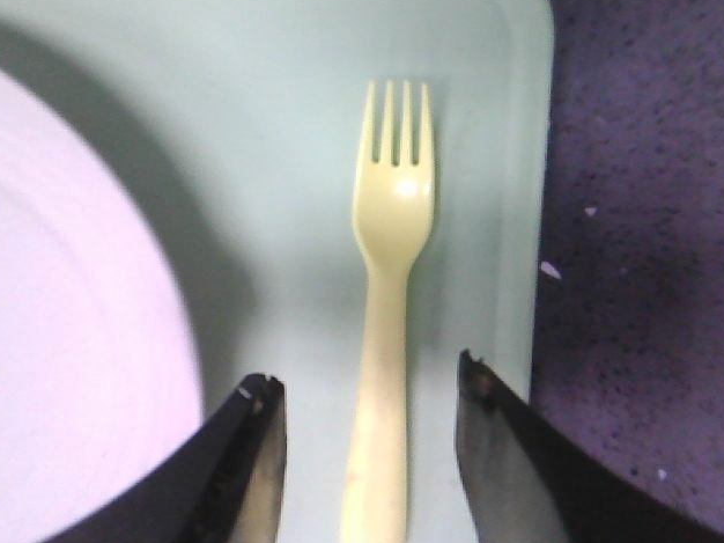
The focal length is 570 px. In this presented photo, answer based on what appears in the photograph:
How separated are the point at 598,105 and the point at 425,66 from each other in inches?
2.20

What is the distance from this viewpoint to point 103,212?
0.574 feet

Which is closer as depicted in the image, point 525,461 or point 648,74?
point 525,461

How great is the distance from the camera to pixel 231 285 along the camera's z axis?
19.0 cm

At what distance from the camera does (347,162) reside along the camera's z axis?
18.3 cm

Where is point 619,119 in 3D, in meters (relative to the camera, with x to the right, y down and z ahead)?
(0.081, -0.048, 0.180)

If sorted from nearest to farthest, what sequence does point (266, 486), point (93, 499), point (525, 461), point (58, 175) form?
point (525, 461)
point (266, 486)
point (58, 175)
point (93, 499)

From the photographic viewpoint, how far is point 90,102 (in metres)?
0.184

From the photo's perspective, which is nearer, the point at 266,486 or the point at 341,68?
the point at 266,486

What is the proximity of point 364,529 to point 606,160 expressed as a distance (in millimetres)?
145

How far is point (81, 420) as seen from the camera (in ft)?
0.644

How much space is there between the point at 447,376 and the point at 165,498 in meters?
0.130

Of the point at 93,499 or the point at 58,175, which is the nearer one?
the point at 58,175

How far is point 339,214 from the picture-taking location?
18.6 cm

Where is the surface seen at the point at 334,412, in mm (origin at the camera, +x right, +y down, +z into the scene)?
(-9, 48, 194)

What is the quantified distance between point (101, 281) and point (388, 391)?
0.102m

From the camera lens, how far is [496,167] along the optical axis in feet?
0.594

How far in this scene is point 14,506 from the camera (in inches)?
7.91

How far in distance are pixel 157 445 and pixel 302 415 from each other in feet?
0.164

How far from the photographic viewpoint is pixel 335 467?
0.197m

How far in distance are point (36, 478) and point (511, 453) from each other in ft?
0.602

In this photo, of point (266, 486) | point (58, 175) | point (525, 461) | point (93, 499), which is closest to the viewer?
point (525, 461)

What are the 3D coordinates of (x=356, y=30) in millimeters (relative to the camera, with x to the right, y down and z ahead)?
(-2, -75, 177)
